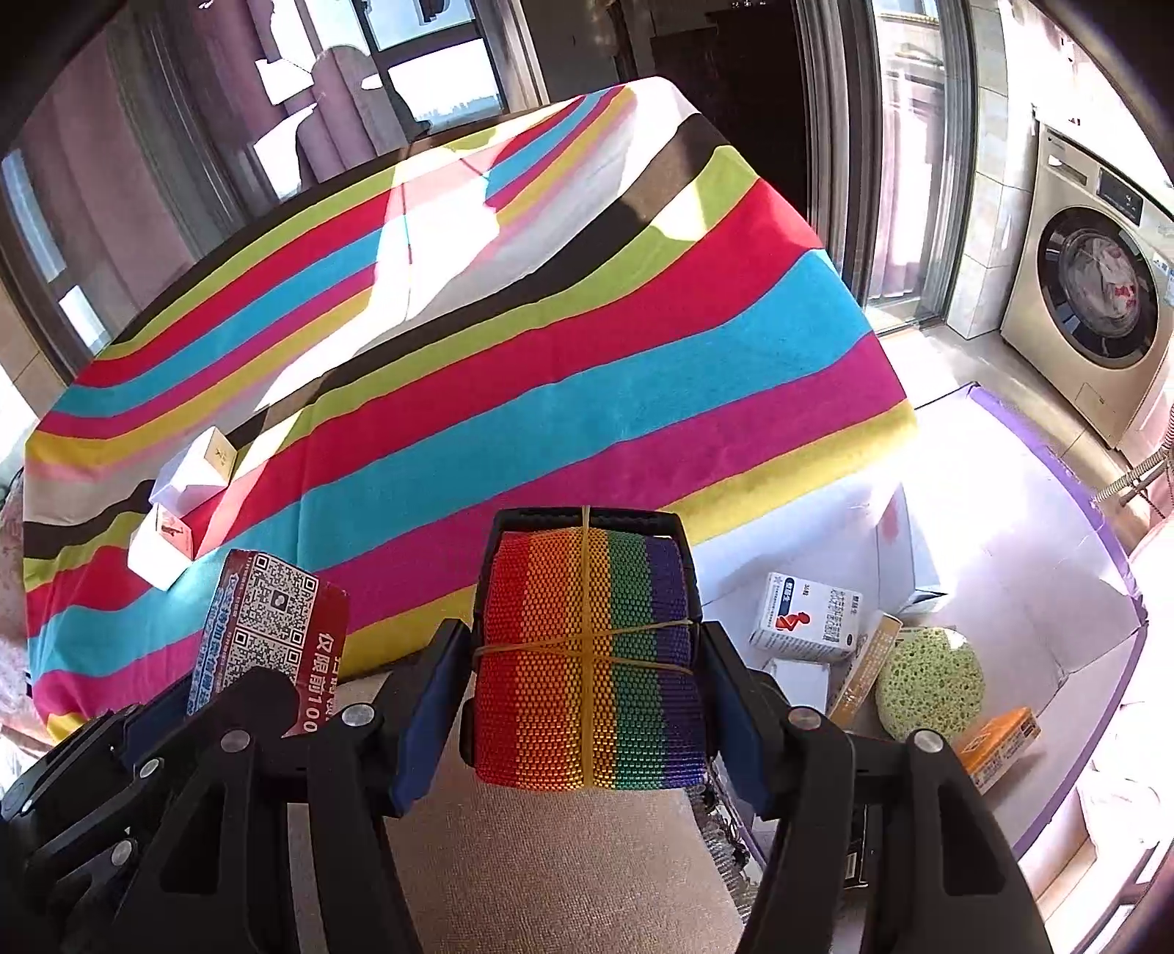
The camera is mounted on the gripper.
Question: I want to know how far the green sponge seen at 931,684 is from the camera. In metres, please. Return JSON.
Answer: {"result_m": 0.193}

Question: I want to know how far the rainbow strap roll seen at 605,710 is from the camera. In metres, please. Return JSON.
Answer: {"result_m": 0.088}

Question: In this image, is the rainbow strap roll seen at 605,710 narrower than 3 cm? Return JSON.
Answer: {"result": false}

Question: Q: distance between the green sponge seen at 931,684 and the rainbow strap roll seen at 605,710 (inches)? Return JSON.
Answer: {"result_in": 9.4}

